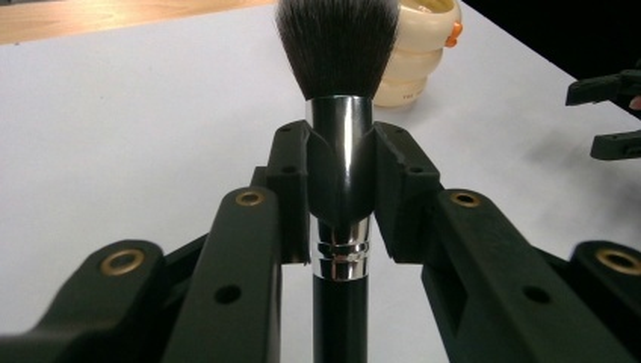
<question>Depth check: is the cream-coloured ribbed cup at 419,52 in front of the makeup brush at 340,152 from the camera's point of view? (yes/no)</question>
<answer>no</answer>
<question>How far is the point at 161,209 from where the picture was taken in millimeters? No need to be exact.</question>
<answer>223mm</answer>
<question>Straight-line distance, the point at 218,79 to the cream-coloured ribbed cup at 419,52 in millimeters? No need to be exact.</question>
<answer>187mm</answer>
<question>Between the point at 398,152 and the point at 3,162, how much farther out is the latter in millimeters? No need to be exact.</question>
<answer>127mm</answer>
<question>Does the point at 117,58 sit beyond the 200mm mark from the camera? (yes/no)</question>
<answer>yes</answer>
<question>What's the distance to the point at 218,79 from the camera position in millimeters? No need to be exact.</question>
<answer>312mm</answer>
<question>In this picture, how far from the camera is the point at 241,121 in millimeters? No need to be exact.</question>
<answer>287mm</answer>
